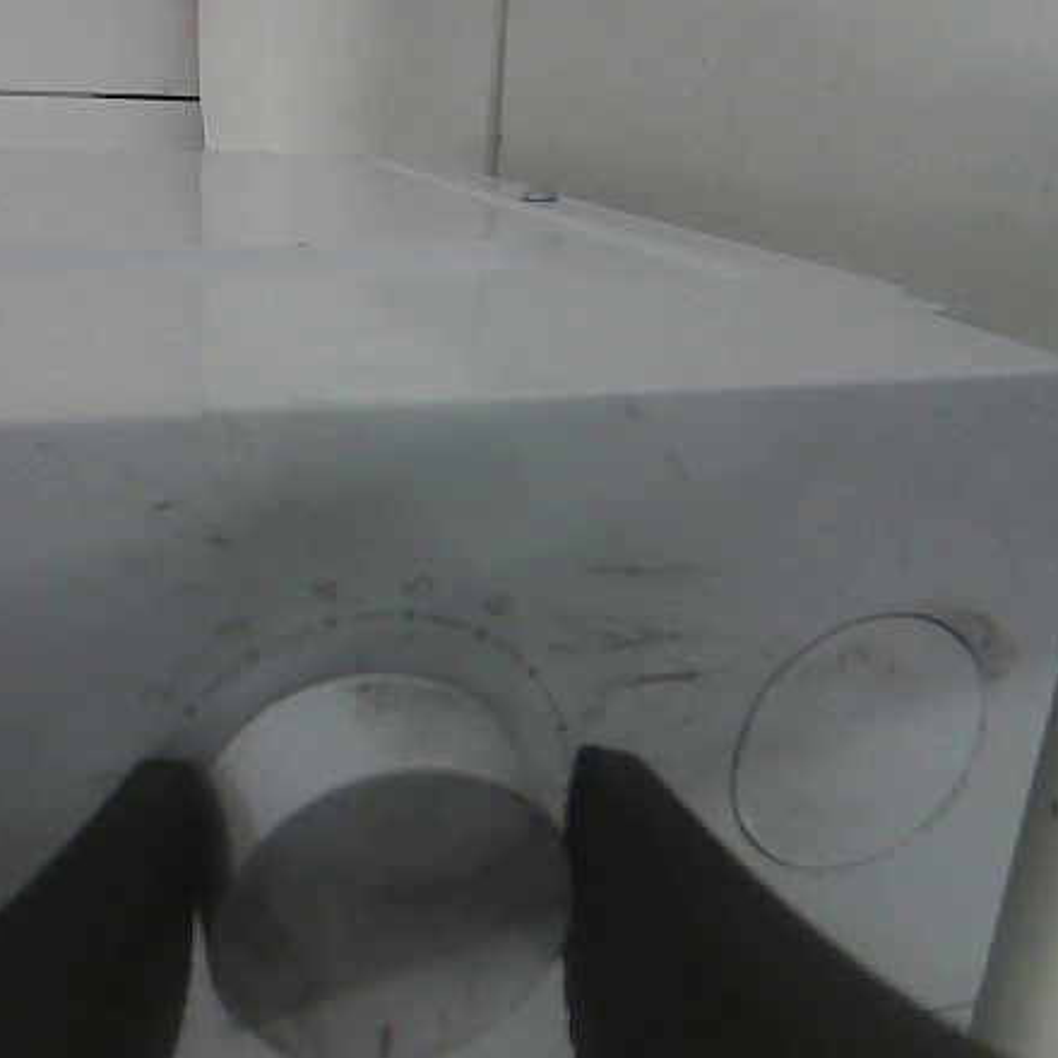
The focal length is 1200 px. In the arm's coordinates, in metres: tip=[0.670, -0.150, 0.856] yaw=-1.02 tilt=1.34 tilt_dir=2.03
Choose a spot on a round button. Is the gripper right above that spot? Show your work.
Round button: pixel (859, 739)
Where the gripper would land: (377, 842)
Error right in the picture ≈ -0.011 m, ignoring height (the point only appears right of the landing spot because of the viewpoint)
Error up in the picture ≈ -0.001 m
Picture right, in the arm's axes = (cos(yaw), sin(yaw)) = (cos(-1.02), sin(-1.02)) = (0.523, -0.852)
Picture up, in the arm's axes = (-sin(yaw), cos(yaw)) = (0.852, 0.523)
Move = error right · picture right + error up · picture up = -0.011 · (0.523, -0.852) + (-0.001) · (0.852, 0.523) = (-0.007, 0.009) m
New position = tip + move = (0.670, -0.150) + (-0.007, 0.009) = (0.663, -0.141) m
Length of the move = √((-0.007)² + 0.009²) = 0.011 m
Lined up (within 0.02 m)? 0.011 < 0.02, so yes
